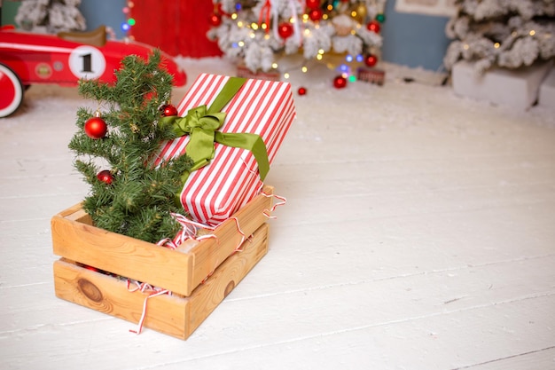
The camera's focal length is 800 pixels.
what depth is the green ribbon bow at
Measure in m.
Answer: 1.62
how far away is the wooden crate seen at (154,255) from the camera in this shot
Measure in m.
Answer: 1.42
What's the distance from my viewpoint to the red and white striped wrapping paper? Measure in m.
Answer: 1.61
Camera distance of point (471,295)? Measure in m.
Answer: 1.68
Where along the depth axis is point (133,171), counting from the camera? Measure in m.
Answer: 1.54
For the log: distance between the wooden crate seen at (154,255) and the green ribbon bow seen at (211,135)? Measure in m.
Answer: 0.31
From this vantage point, how far off is point (121,127)? Measure in m.
Answer: 1.52
